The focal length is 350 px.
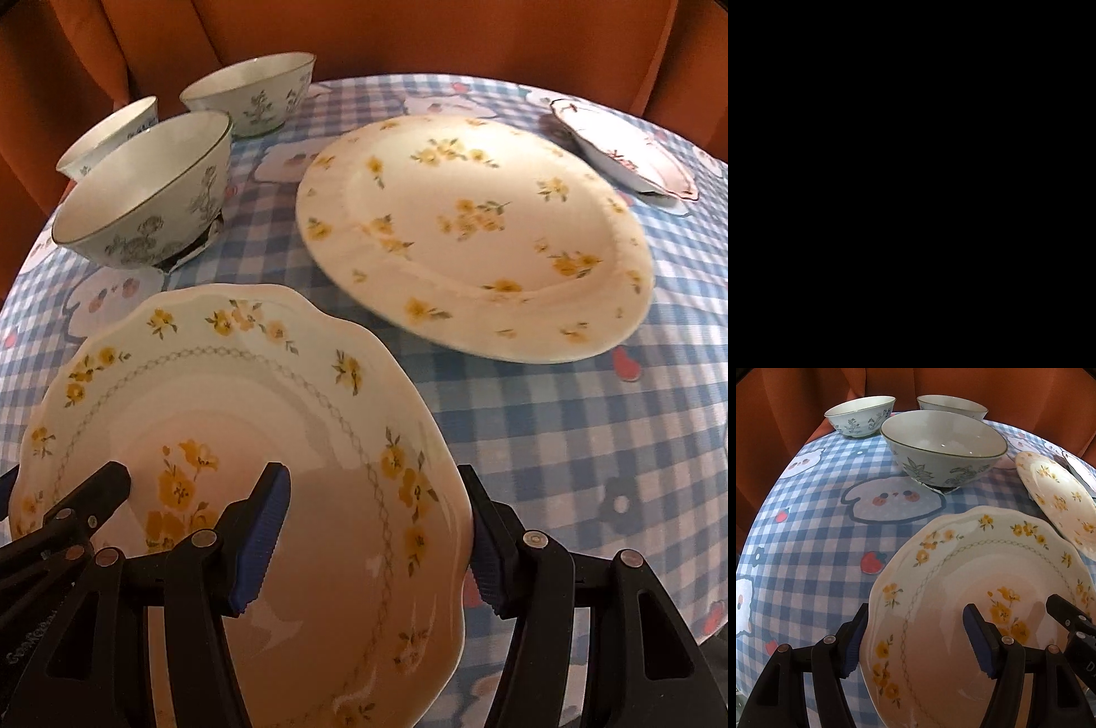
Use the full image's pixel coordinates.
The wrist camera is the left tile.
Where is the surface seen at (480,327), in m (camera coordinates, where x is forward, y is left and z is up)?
(0.126, -0.045, 0.014)

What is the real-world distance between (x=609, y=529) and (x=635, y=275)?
128mm

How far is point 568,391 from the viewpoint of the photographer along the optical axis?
0.484ft

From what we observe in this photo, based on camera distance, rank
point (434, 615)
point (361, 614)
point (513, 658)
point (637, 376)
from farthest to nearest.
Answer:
1. point (637, 376)
2. point (361, 614)
3. point (434, 615)
4. point (513, 658)

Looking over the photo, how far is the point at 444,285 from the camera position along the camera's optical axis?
14.1cm

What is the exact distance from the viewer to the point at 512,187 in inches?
7.80

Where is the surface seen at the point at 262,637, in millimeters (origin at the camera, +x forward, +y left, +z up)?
(100, 41, -106)

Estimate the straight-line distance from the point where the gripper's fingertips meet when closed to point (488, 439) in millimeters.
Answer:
55

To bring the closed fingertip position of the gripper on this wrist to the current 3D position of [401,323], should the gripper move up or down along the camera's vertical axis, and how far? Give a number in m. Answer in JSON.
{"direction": "up", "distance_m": 0.059}

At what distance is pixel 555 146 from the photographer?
0.19 metres

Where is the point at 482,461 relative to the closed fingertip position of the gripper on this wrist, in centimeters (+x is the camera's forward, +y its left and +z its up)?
(1.0, -4.8, 0.3)

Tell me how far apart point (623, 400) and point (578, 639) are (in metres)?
0.12

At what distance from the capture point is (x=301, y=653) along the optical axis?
0.311 feet

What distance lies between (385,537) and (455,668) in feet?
0.17

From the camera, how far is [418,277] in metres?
0.14

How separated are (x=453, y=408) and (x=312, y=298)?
9.0 centimetres

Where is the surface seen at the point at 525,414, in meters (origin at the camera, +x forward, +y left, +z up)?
(0.144, -0.074, -0.022)

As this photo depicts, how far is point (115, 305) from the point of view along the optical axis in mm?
191

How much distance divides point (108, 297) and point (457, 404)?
0.24 meters

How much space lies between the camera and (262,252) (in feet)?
0.64

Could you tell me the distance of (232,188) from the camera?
0.23 metres

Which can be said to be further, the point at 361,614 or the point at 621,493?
the point at 621,493

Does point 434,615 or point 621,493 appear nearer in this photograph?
point 434,615

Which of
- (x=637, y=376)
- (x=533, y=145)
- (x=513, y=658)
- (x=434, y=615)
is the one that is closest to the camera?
(x=513, y=658)

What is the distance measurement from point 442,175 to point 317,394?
0.17 m

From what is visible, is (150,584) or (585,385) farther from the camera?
(585,385)

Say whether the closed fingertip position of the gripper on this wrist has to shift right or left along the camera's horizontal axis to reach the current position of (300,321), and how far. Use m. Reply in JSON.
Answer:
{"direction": "left", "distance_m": 0.026}
